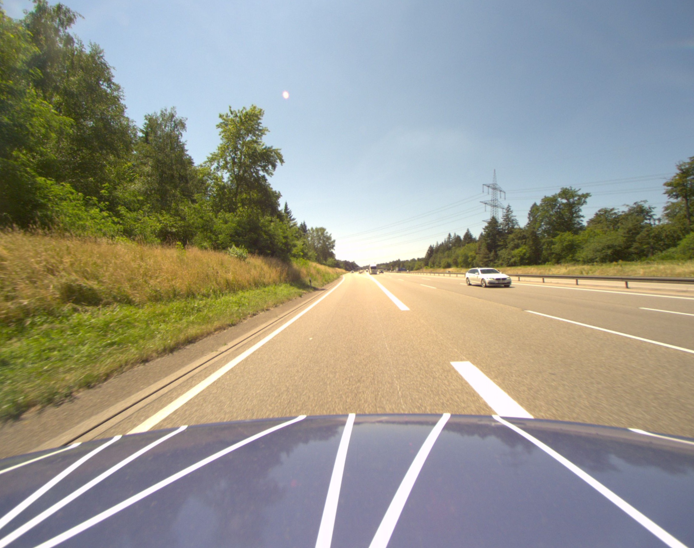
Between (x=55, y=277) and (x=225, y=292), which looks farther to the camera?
(x=225, y=292)

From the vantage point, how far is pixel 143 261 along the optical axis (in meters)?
9.72

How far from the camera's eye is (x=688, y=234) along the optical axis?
57138 mm

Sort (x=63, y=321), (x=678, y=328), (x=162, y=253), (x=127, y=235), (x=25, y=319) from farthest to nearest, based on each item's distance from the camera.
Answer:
(x=127, y=235)
(x=162, y=253)
(x=678, y=328)
(x=63, y=321)
(x=25, y=319)

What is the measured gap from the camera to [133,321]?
649 centimetres

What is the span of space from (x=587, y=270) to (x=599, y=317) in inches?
2118

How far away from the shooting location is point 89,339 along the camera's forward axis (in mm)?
5361

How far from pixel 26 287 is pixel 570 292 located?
21.7 metres

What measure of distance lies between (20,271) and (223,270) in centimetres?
861

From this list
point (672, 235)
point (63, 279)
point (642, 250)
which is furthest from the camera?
point (642, 250)

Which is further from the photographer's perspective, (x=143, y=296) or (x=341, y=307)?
(x=341, y=307)

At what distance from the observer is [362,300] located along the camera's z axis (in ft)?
50.4

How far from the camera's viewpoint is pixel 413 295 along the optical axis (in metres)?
17.1

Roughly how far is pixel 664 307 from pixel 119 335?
54.4 feet

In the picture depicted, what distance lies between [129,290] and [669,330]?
13766 mm

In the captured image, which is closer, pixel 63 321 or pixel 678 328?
pixel 63 321

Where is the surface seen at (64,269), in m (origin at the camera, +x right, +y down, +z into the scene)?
(-6.36, -0.10, 6.41)

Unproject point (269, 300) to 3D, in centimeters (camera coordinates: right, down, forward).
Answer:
(-376, 128, 1368)

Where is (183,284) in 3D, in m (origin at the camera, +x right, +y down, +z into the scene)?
(-5.59, 0.36, 9.69)

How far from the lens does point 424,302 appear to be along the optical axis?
13419 mm

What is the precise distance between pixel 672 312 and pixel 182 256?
1763 cm

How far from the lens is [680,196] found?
6048 centimetres

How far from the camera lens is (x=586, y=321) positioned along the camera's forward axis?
26.0 feet
